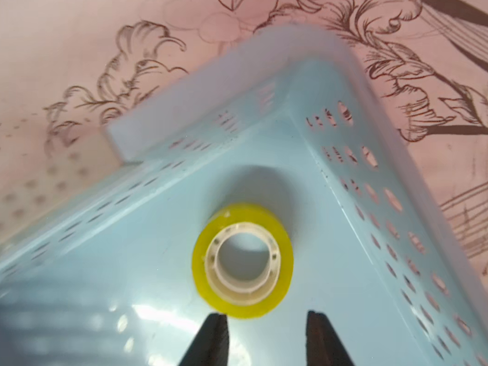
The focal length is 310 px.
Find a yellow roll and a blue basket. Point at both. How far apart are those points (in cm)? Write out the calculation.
Yellow roll: at (239, 298), depth ≈ 14.9 cm
Blue basket: at (69, 332), depth ≈ 16.4 cm
Offset across the image ≈ 9.4 cm
Depth offset = 16.4 - 14.9 = 1.5 cm
Distance = √(offset across the image² + depth offset²) = √(9.4² + 1.5²) = 9.5 cm
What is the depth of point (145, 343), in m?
0.17
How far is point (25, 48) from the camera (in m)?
0.16
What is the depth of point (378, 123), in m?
0.08
